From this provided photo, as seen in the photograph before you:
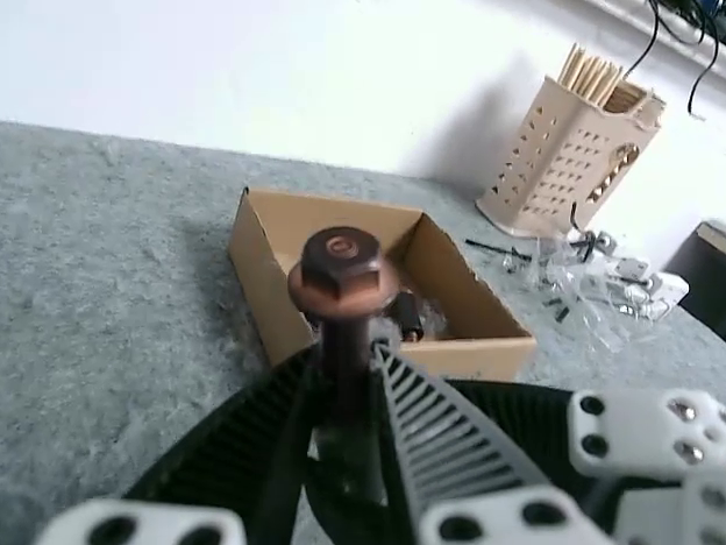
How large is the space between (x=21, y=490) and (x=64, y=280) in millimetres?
121

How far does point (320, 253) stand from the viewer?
0.10m

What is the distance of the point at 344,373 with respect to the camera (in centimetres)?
11.6

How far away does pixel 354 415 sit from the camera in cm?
12.3

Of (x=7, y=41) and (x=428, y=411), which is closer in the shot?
(x=428, y=411)

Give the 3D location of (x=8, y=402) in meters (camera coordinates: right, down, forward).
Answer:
(-0.145, 0.053, 0.215)

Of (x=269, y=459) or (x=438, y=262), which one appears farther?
(x=438, y=262)

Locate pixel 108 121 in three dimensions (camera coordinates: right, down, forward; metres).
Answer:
(-0.200, -0.119, 0.416)

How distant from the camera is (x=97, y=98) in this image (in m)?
0.40

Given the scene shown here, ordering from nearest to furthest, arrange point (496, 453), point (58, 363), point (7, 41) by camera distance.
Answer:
1. point (496, 453)
2. point (58, 363)
3. point (7, 41)

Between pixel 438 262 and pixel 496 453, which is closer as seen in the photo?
pixel 496 453

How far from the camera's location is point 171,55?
0.41 metres

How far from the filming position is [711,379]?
0.46 meters

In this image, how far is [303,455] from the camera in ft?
0.35

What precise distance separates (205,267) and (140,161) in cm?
12.9

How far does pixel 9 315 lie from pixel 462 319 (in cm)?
27.5

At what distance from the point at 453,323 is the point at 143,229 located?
22.3 centimetres

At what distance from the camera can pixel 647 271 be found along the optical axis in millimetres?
554

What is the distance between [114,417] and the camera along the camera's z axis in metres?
0.23

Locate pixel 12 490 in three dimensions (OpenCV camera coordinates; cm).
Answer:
(-12.7, 7.9, 18.8)

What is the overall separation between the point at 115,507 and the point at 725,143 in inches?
37.39

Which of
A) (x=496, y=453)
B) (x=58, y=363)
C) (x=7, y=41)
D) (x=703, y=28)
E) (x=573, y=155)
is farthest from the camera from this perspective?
(x=703, y=28)

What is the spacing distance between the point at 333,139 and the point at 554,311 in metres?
0.26
